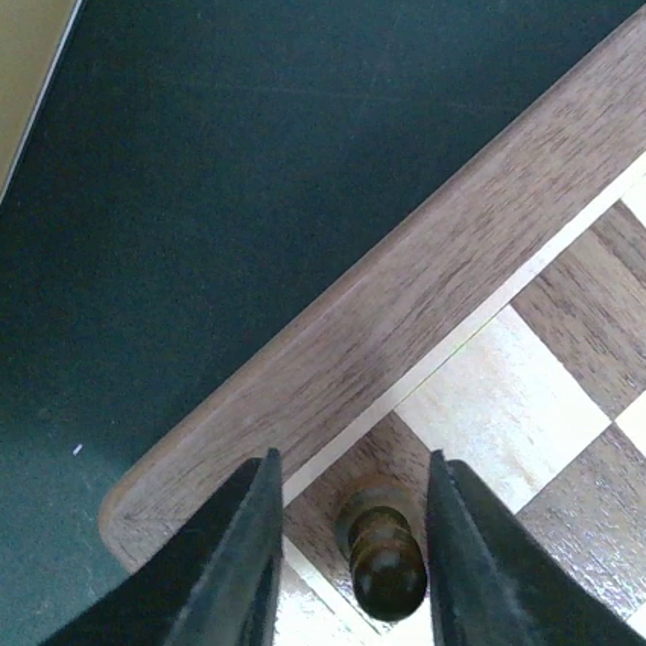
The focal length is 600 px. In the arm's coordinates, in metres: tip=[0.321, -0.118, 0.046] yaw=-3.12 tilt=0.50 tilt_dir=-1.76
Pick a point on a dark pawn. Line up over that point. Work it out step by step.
Dark pawn: pixel (385, 563)
Going straight down, the gripper lands at: (349, 469)
Offset right in the image ≈ 0.003 m
Offset up in the image ≈ -0.007 m
Image right, in the arm's axes = (cos(yaw), sin(yaw)) = (cos(-3.12), sin(-3.12)) = (-1.000, -0.022)
Image up, in the arm's axes = (-sin(yaw), cos(yaw)) = (0.022, -1.000)
Move = offset right × image right + offset up × image up = 0.003 × (-1.000, -0.022) + (-0.007) × (0.022, -1.000) = (-0.003, 0.007) m
Goal = tip + move = (0.321, -0.118) + (-0.003, 0.007) = (0.318, -0.111) m
Distance to move = √((-0.003)² + 0.007²) = 0.008 m
Lined up before the move (within 0.02 m)? 0.008 < 0.02, so yes
